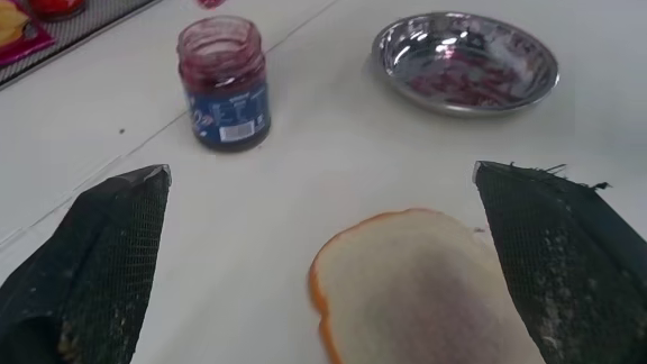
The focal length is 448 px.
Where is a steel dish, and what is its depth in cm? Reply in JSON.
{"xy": [467, 62], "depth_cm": 37.5}
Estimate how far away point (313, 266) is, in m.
0.245
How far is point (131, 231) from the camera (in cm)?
7.6
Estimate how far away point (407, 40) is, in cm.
39.1
